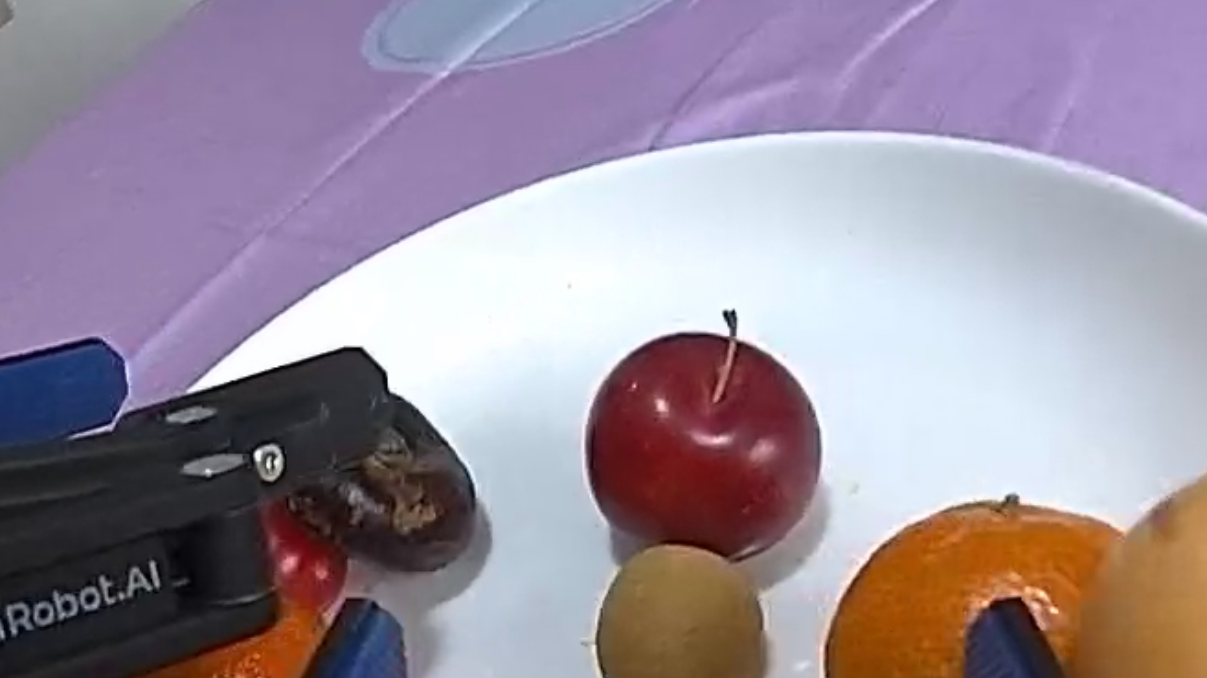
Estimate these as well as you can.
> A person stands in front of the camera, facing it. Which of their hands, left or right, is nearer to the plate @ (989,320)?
Left
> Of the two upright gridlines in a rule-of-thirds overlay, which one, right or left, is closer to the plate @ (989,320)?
Right
